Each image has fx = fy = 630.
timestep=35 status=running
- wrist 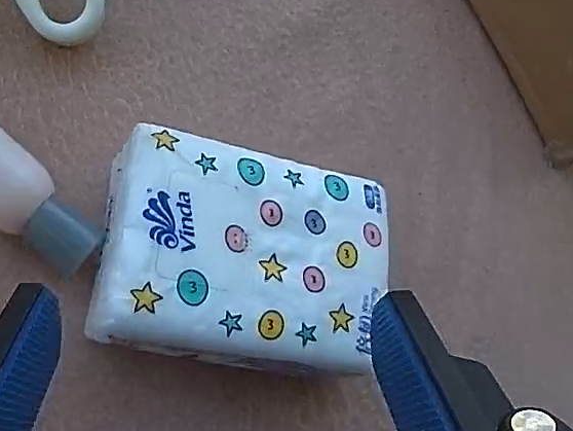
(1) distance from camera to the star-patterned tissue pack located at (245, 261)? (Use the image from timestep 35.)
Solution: about 147 millimeters
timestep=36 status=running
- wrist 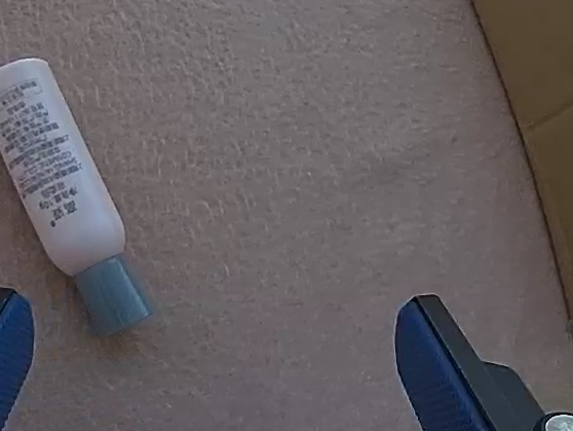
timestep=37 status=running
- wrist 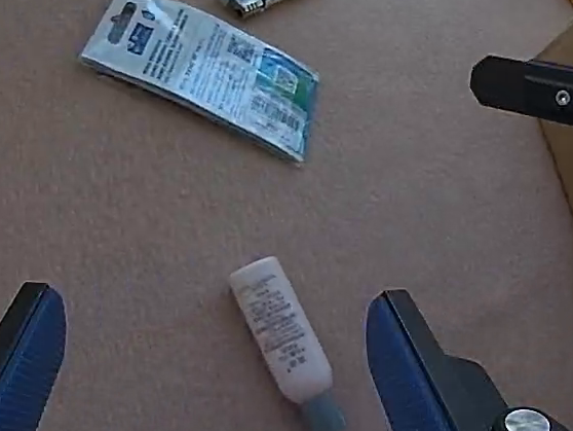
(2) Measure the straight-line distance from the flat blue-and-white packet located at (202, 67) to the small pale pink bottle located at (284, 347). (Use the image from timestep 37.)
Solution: about 130 millimeters
